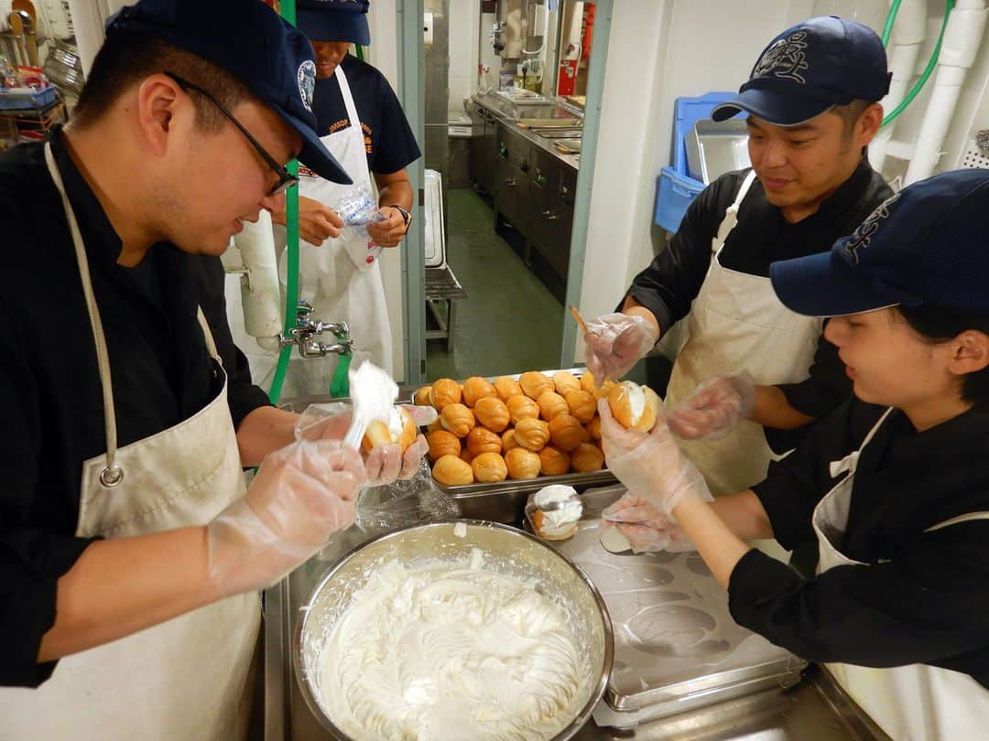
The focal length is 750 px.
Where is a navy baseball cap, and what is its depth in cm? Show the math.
Position in the image: (812, 73)
Endpoints: (711, 112), (881, 46)
Size in the image = sqrt((881 - 711)**2 + (112 - 46)**2) = 182 px
Actual size ~ 27.2 cm
Distance from the camera = focal length * actual size / size in the image = 750 * 27.2 / 182 = 112.1 cm
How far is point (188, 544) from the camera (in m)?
0.74
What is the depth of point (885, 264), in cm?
80.5
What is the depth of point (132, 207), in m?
0.80
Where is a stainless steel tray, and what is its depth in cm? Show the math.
Position in the image: (670, 629)
Endpoints: (578, 527), (733, 696)
Size in the image = sqrt((733 - 578)**2 + (696 - 527)**2) = 229 px
Actual size ~ 31.4 cm
Distance from the camera = focal length * actual size / size in the image = 750 * 31.4 / 229 = 102.8 cm
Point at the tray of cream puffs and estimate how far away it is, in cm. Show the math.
Position in the image: (520, 430)
Endpoints: (428, 440), (651, 400)
Size in the image = sqrt((651 - 428)**2 + (440 - 400)**2) = 227 px
Actual size ~ 41.7 cm
Distance from the camera = focal length * actual size / size in the image = 750 * 41.7 / 227 = 137.8 cm
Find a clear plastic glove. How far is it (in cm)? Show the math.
Position in the image: (283, 514)
Endpoints: (213, 583), (353, 448)
Size in the image = sqrt((353 - 213)**2 + (583 - 448)**2) = 194 px
Actual size ~ 20.4 cm
Distance from the camera = focal length * actual size / size in the image = 750 * 20.4 / 194 = 78.9 cm
